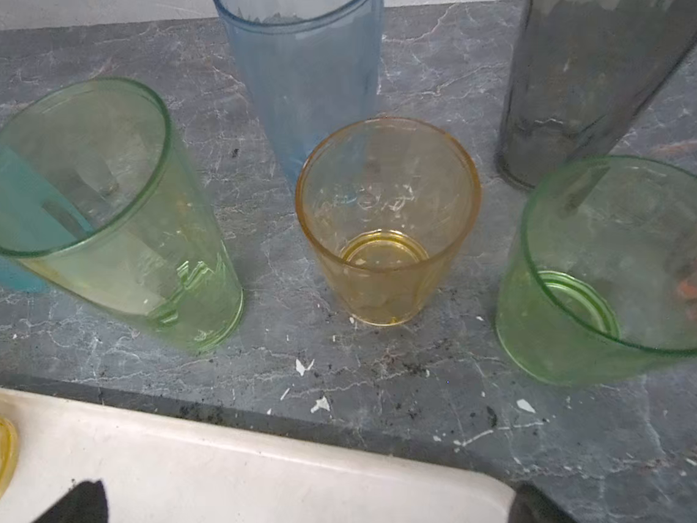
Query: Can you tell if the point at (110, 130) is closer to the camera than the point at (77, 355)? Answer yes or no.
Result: yes
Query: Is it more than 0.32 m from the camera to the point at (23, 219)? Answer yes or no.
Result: no
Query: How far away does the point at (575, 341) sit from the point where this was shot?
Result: 0.167 m
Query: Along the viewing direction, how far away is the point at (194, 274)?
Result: 0.185 m
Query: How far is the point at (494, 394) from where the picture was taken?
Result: 0.234 m
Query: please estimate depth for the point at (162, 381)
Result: 0.248 m
